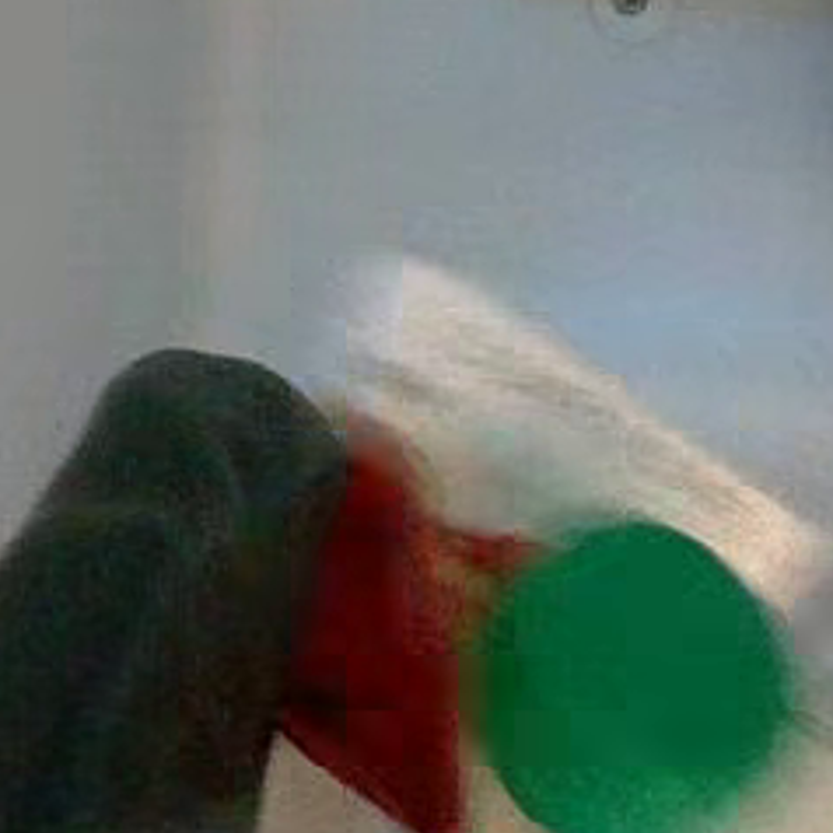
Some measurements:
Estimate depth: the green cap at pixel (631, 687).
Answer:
That's 9.8 cm.
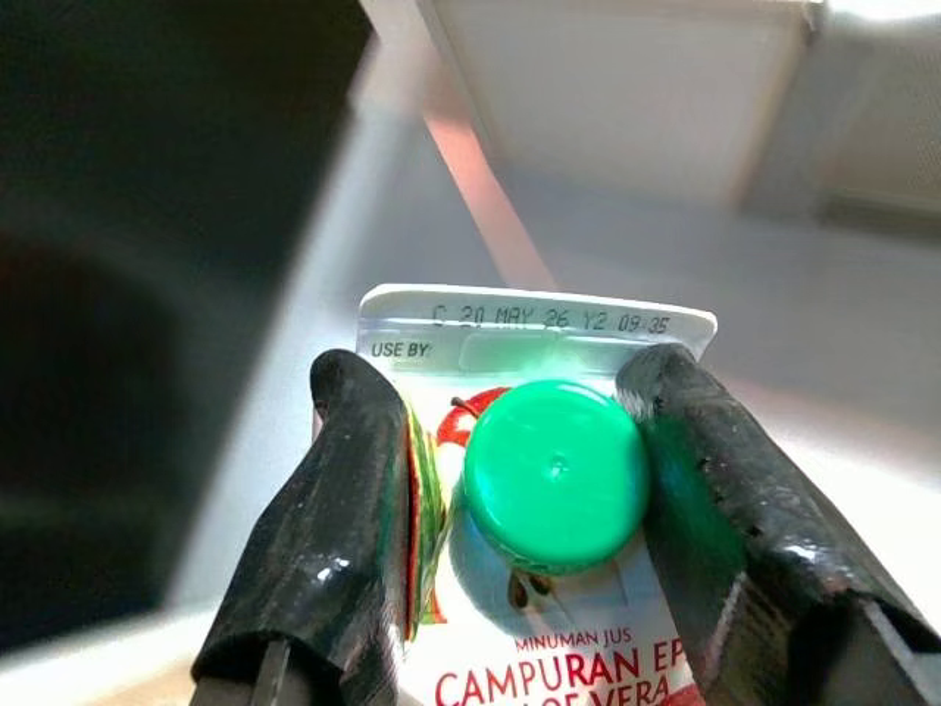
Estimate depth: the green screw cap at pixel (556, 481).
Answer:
That's 8.0 cm.
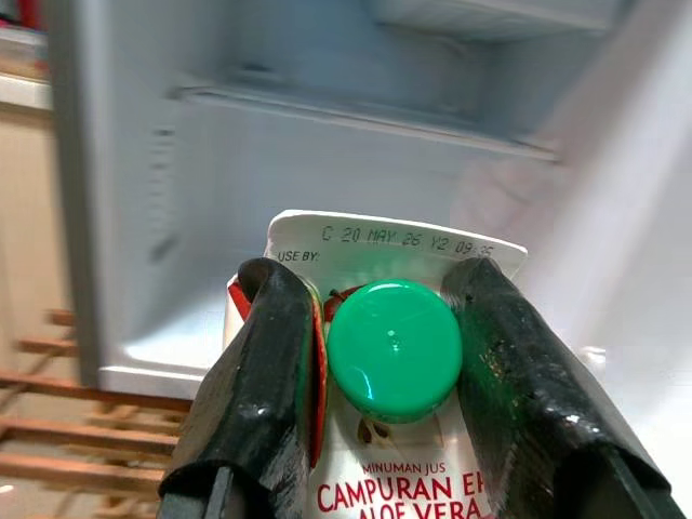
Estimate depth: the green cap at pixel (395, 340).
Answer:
That's 8.2 cm.
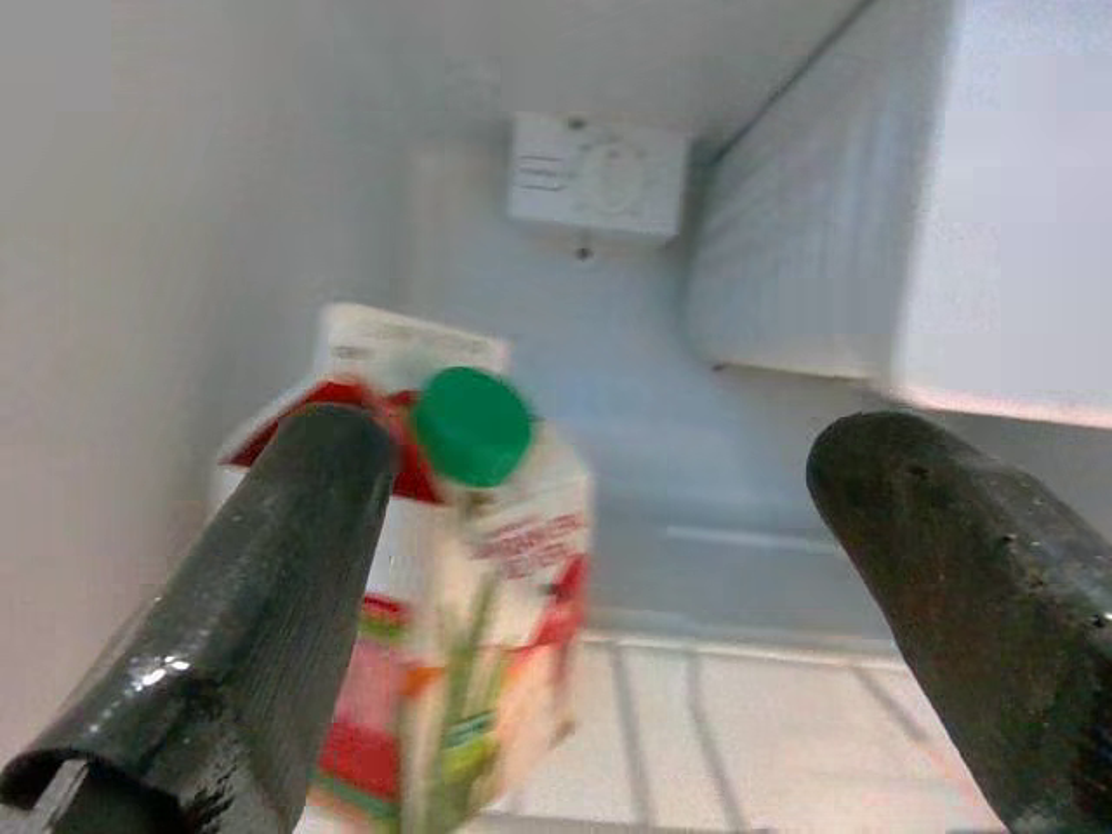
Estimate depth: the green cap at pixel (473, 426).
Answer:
That's 15.1 cm.
